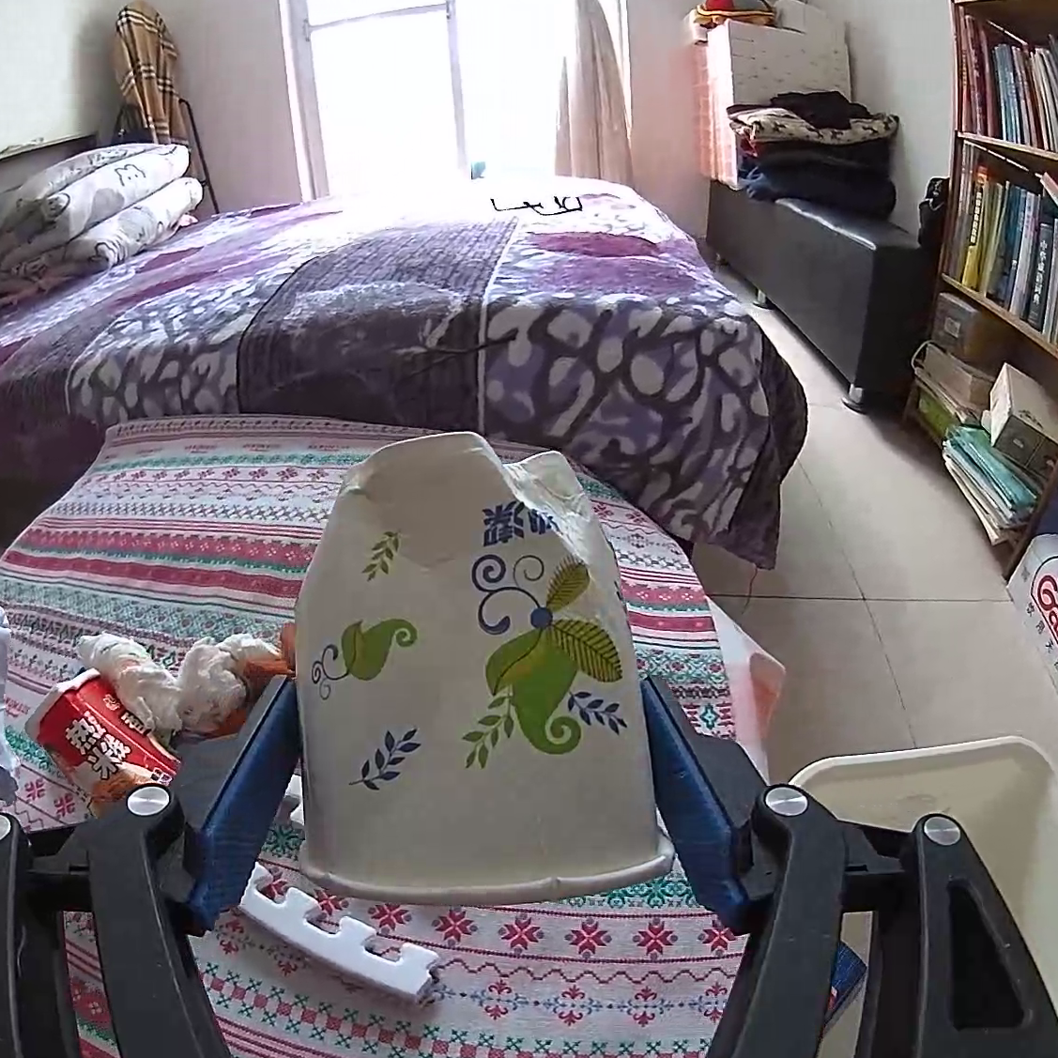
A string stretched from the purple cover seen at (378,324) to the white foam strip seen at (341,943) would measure 51.2 cm.
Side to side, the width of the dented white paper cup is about 6.1 cm.
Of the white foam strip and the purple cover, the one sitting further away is the purple cover.
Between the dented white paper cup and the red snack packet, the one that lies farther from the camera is the red snack packet.
